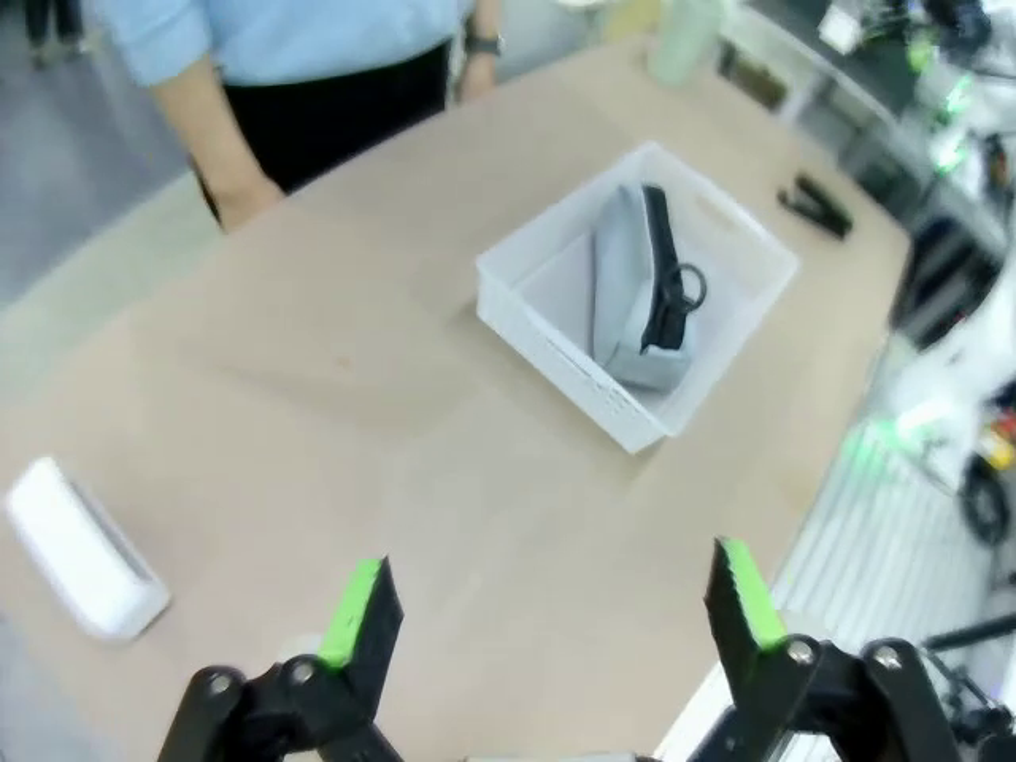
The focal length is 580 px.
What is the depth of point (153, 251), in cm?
145.7
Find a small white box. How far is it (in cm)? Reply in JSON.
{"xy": [537, 281], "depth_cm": 55.8}
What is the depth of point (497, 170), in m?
0.62
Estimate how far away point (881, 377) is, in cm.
80.3
